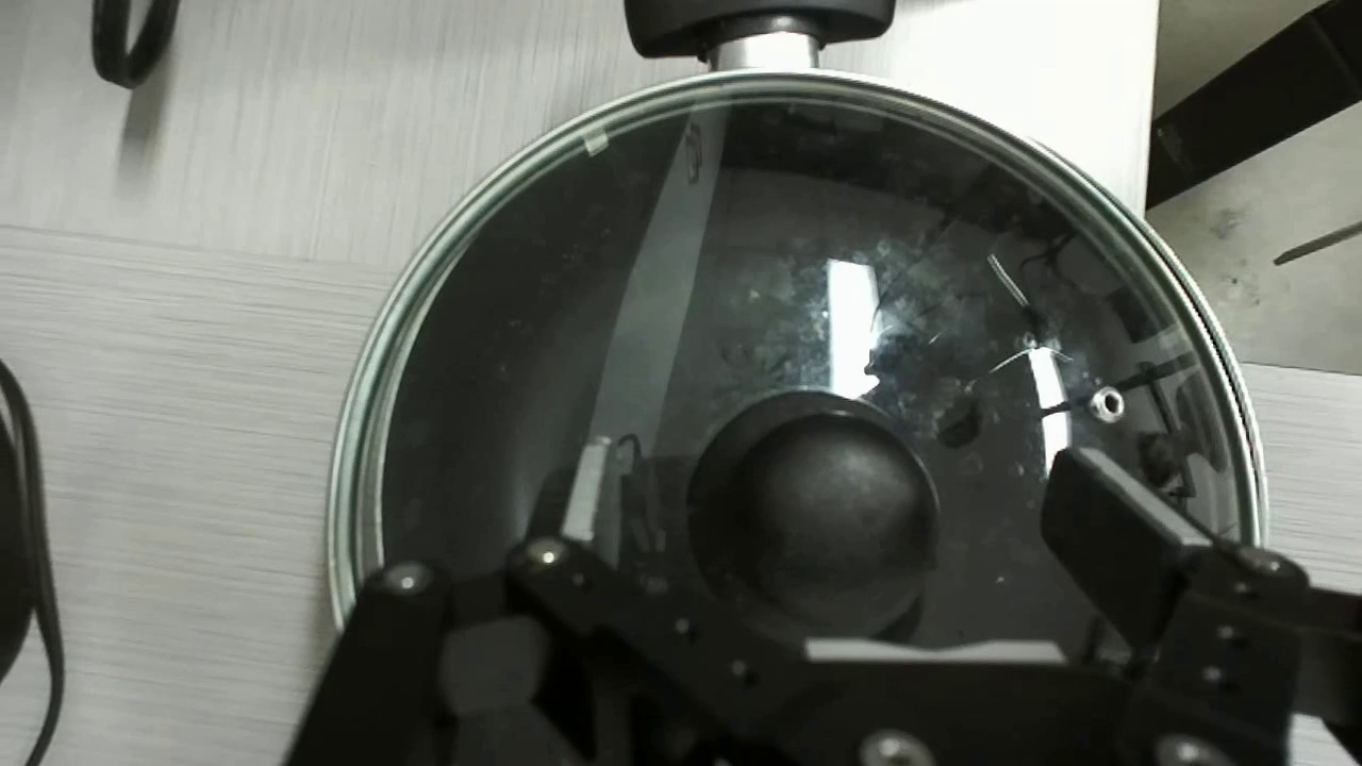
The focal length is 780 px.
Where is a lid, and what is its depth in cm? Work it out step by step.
Location: (533, 352)
Edge pixels: (395, 297), (1245, 416)
Size in the image = √((1245 − 395)² + (416 − 297)²) = 858 px
Real size ≈ 23.4 cm
Distance from the camera = focal length × real size / size in the image = 780 × 23.4 / 858 = 21.3 cm
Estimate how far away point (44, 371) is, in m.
0.339
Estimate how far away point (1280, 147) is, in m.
1.287
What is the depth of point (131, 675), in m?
0.329
